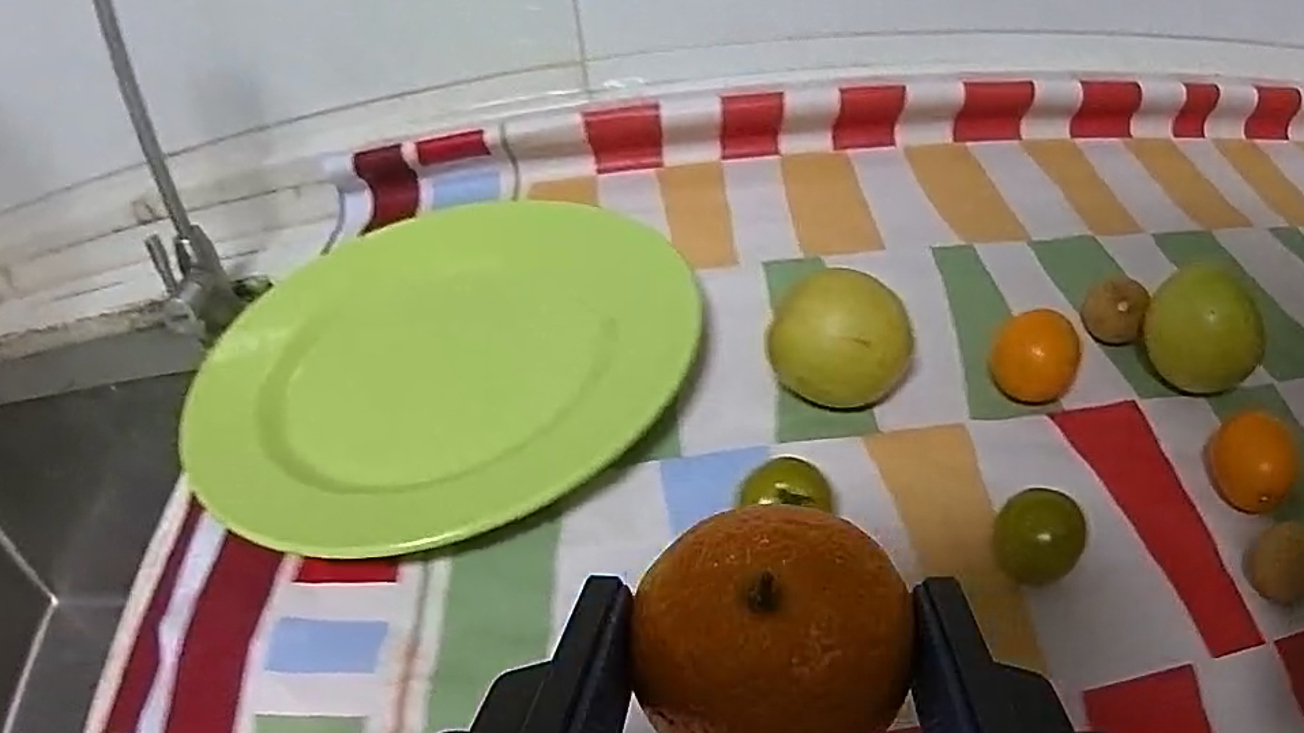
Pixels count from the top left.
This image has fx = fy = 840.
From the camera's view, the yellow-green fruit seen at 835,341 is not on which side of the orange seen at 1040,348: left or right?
right

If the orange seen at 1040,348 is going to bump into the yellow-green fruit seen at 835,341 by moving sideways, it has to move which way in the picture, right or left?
left

